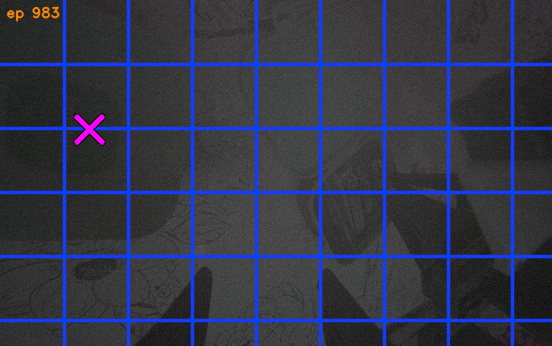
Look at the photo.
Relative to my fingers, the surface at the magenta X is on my left.
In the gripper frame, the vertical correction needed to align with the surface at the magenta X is 6 cm up.
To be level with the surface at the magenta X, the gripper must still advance 3 cm.
